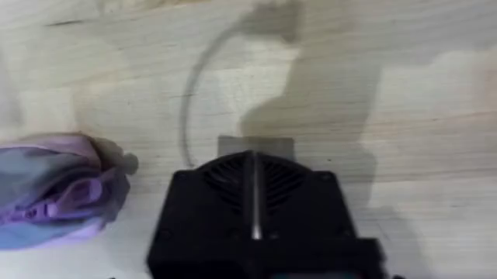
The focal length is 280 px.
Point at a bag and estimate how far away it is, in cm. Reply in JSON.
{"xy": [63, 194], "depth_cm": 18.3}
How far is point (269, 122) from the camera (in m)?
0.20
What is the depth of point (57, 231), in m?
0.19
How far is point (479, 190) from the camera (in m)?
0.20
